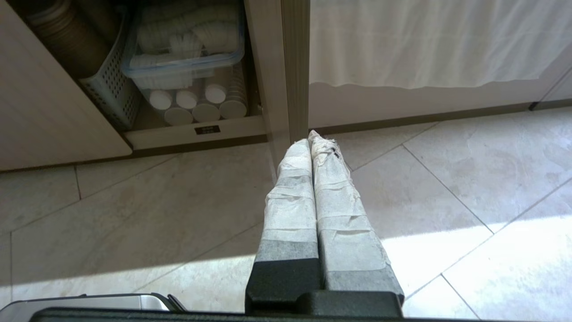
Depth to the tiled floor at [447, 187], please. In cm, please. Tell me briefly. The depth of the tiled floor at [447, 187] is 80.5 centimeters.
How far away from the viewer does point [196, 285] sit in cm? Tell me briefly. Along the camera's viewing axis, point [196, 285] is 69.0 centimeters out.
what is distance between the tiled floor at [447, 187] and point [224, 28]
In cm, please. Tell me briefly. Point [224, 28] lies at a distance from the tiled floor at [447, 187] of about 76.1 centimeters.
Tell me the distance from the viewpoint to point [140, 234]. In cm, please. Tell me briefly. From where the picture was taken, point [140, 234] is about 77.1 centimeters away.
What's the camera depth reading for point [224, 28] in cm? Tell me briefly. The distance from the camera to point [224, 28] is 78.2 centimeters.
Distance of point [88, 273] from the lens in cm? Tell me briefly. The depth of point [88, 273] is 72.0 centimeters.
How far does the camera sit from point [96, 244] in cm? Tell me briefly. Point [96, 244] has a depth from the camera of 75.9 centimeters.
